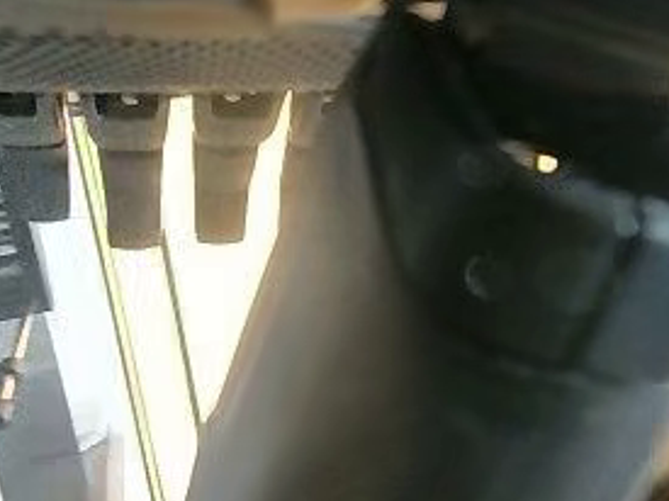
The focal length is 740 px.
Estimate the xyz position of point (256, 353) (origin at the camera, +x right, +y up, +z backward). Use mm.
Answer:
(-7, -10, -67)

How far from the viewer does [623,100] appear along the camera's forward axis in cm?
6.1

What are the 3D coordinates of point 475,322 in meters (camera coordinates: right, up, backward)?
(0.010, -0.005, -0.055)

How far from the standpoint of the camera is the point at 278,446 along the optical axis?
0.065m

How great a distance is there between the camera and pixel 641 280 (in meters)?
0.053

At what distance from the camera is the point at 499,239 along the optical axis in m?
0.053

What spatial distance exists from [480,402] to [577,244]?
0.045 ft

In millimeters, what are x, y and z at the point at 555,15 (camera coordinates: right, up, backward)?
(15, 17, -58)

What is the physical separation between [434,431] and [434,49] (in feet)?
0.094

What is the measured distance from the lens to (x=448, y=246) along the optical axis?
54 mm

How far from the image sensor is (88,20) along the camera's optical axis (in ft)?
0.203

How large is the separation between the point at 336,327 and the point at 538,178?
0.019 metres

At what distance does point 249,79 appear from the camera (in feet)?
0.256

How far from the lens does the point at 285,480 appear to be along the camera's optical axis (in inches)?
2.56

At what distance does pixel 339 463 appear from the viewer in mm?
62
